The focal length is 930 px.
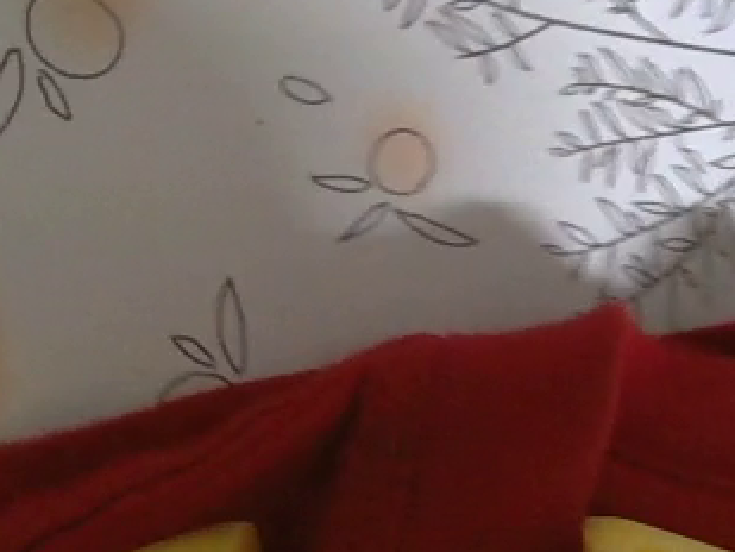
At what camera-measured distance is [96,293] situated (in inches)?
3.76

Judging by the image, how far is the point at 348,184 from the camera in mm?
107

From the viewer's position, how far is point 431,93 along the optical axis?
4.37 inches

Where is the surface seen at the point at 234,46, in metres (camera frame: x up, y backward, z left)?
(0.025, -0.100, 0.014)

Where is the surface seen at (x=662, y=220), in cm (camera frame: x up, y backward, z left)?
(0.8, -12.8, -4.1)

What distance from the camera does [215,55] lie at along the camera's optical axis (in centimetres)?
9.9

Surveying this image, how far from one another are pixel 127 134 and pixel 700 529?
0.253 feet

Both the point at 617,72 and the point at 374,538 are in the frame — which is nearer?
the point at 374,538

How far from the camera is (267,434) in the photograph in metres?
0.097

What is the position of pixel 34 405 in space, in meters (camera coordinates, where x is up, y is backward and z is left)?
(-0.013, -0.094, 0.033)

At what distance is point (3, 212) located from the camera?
91 millimetres

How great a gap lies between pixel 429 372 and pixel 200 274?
27 millimetres

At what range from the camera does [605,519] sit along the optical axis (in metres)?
0.090

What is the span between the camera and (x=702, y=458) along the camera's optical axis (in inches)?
4.30

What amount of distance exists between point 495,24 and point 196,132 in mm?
41

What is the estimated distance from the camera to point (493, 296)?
11.6 cm

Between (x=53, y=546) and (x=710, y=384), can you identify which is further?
(x=710, y=384)

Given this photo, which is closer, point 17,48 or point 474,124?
point 17,48

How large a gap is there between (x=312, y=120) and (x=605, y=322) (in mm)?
40

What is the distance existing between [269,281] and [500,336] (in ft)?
0.089
